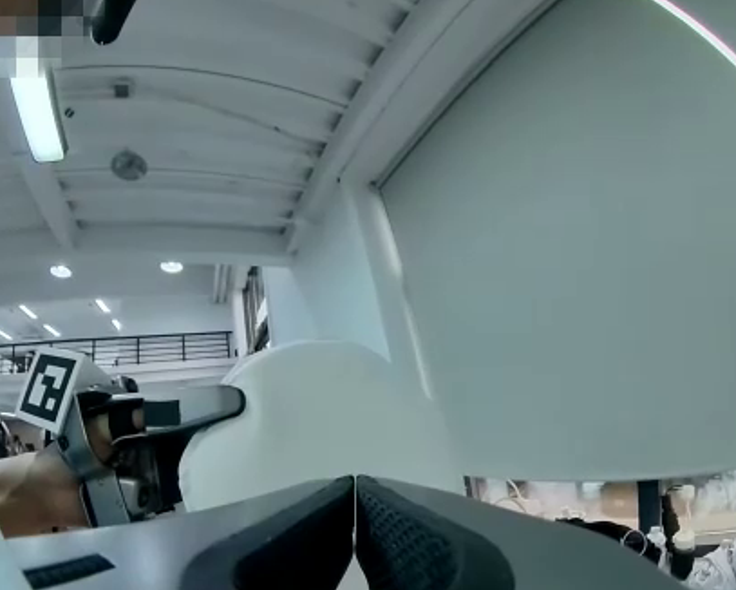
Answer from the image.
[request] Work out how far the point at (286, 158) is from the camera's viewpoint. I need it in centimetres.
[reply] 185
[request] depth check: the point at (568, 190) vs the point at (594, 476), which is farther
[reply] point at (568, 190)
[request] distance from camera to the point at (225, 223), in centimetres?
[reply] 225
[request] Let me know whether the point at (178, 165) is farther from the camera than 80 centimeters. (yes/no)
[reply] Yes
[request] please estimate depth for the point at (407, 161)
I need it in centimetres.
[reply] 158
